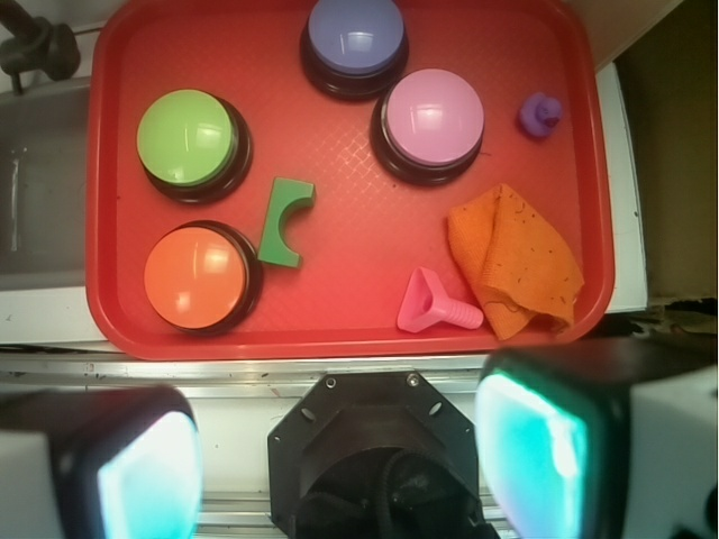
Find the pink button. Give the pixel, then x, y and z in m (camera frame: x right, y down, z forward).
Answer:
[429, 119], at (0.064, -0.113, 0.267)

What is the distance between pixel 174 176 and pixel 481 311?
0.816 feet

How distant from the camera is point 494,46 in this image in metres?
0.31

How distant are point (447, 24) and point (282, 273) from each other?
0.847ft

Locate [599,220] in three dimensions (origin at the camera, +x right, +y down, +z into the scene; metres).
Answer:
(0.209, -0.044, 0.289)

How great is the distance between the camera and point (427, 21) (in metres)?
0.31

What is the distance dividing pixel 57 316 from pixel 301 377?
216 mm

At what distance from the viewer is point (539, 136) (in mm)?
300

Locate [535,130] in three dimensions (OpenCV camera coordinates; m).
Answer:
(0.159, -0.119, 0.296)

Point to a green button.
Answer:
(190,143)

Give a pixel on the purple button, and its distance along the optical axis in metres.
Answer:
(354,39), 0.270 metres

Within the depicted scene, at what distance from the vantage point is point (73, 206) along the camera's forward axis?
305 mm

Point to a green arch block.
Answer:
(283, 222)

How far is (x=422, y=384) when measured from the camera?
27.2 centimetres

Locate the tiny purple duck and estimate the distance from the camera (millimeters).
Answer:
(539, 115), 290 millimeters

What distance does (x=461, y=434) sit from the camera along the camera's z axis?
26.5cm

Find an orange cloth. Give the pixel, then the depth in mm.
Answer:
[517,261], 269 mm

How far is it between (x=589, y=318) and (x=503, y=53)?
0.23 m

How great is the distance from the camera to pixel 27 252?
0.998ft

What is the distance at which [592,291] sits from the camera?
0.937ft
